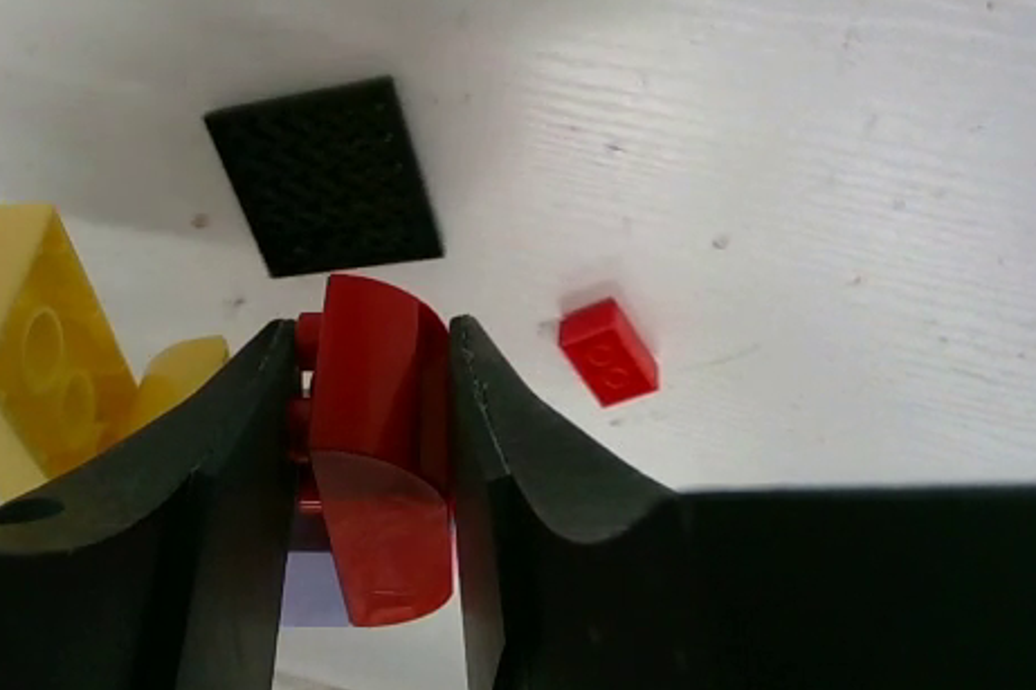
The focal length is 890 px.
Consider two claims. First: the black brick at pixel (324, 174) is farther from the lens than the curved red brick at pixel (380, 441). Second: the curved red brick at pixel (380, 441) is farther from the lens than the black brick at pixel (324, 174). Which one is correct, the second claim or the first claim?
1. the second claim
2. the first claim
2
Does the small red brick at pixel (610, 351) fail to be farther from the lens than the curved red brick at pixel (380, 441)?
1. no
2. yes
1
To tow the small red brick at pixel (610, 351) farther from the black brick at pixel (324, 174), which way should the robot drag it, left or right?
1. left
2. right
2
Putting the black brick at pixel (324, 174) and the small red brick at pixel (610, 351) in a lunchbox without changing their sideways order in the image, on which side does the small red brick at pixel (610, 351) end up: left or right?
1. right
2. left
1
